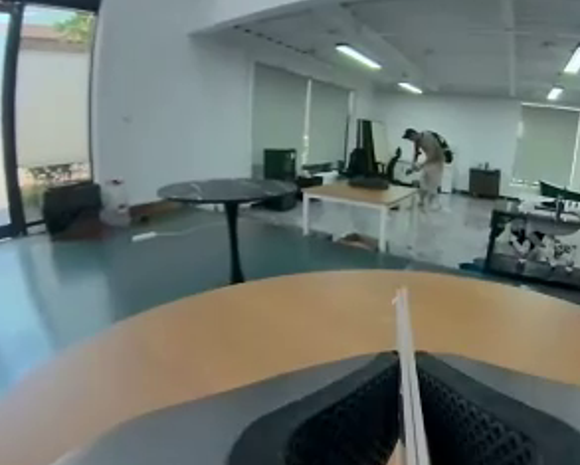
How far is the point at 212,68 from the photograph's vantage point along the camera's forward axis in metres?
3.986

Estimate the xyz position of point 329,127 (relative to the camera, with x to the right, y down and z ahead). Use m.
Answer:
(0.776, -2.284, 6.328)

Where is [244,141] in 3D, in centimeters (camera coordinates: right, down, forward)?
(-74.3, -139.0, 471.7)

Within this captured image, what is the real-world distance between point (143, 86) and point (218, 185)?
254.1 centimetres

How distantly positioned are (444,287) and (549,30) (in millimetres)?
3555

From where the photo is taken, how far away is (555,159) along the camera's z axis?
415.0 cm

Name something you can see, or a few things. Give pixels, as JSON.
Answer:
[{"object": "thin white card", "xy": [408, 426]}]

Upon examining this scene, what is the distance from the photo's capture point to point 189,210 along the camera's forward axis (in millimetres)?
4063

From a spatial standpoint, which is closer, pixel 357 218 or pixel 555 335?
pixel 555 335

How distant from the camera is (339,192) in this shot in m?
2.944

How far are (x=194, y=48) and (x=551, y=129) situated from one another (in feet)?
20.532

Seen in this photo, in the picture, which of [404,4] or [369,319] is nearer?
[369,319]

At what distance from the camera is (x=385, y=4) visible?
100.38 inches

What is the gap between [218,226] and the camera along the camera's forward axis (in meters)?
3.439

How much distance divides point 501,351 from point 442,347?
3.35 inches

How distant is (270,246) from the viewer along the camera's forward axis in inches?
112.80

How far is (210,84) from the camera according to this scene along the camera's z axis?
404.3 cm

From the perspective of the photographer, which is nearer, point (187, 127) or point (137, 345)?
point (137, 345)
